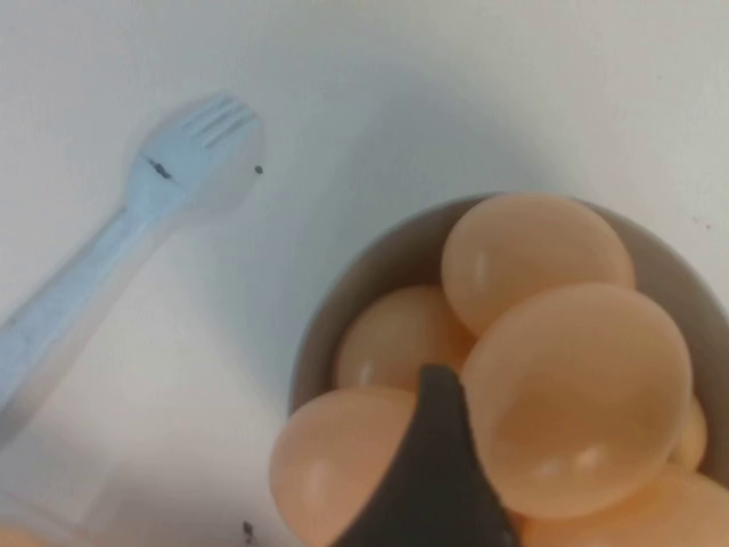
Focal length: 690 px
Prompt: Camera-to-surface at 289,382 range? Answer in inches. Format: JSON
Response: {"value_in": 9.4}

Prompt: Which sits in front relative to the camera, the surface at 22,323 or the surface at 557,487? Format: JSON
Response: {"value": "surface at 557,487"}

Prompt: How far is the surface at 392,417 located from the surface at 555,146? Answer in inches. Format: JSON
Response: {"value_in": 5.1}

